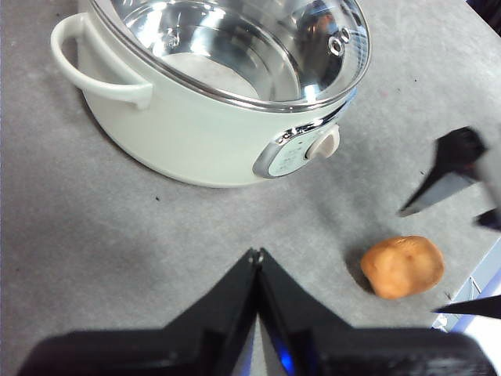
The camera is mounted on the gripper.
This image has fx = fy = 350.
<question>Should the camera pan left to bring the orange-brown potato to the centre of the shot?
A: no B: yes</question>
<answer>A</answer>
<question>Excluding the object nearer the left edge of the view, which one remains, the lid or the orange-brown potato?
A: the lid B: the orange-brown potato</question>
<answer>B</answer>
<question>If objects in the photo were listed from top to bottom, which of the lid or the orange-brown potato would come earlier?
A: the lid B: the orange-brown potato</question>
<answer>A</answer>
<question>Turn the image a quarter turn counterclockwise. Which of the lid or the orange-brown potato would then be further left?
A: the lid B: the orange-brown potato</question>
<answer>A</answer>
